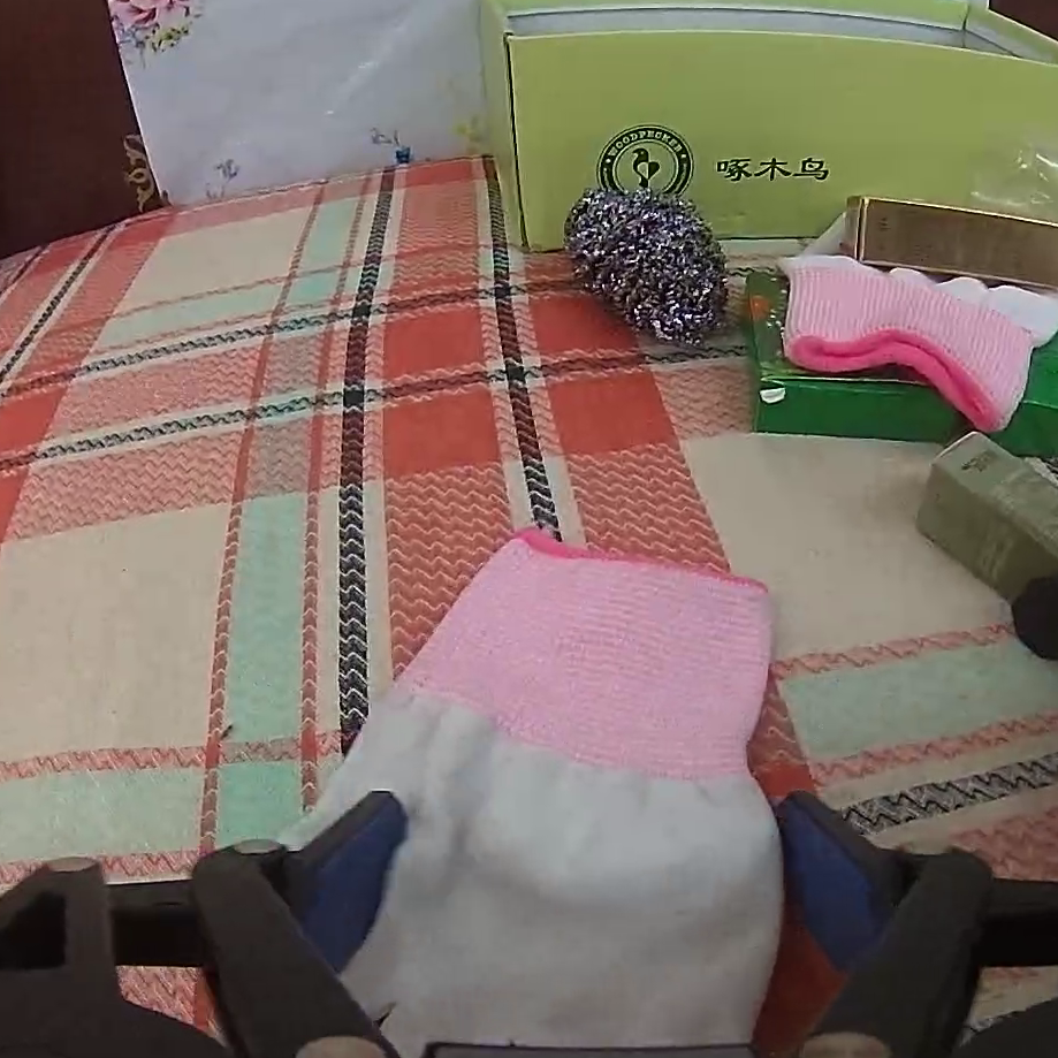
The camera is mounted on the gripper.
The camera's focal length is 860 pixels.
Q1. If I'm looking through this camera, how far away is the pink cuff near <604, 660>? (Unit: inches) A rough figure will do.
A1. It's 7 inches away.

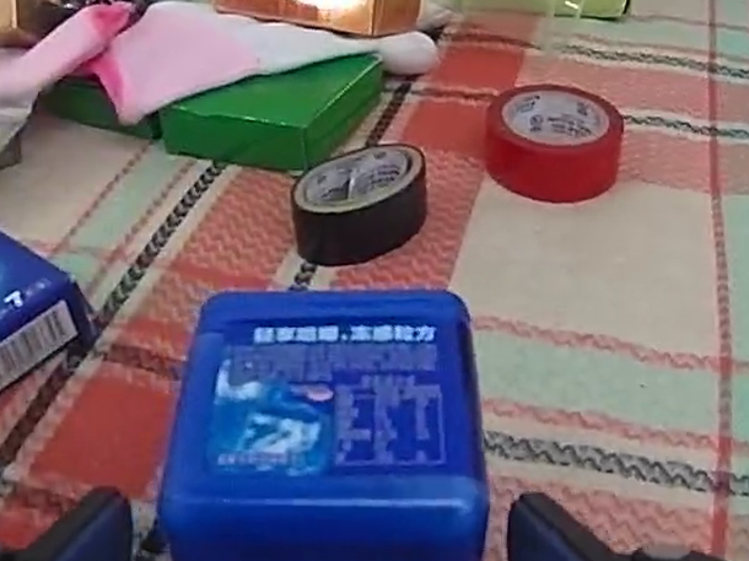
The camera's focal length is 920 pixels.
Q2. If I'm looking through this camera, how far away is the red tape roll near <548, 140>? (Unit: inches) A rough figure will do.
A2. It's 11 inches away.

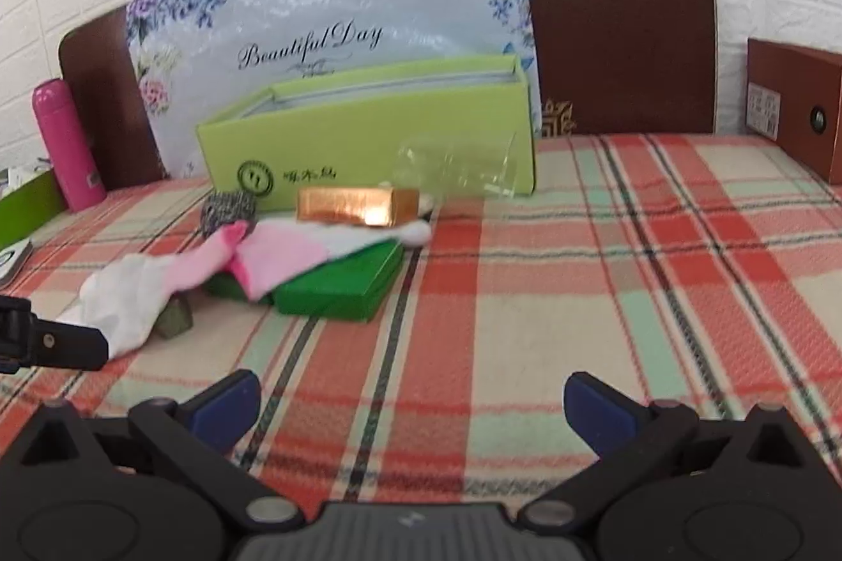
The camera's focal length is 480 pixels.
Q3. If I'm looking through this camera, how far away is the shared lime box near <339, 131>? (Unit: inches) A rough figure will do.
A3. It's 14 inches away.

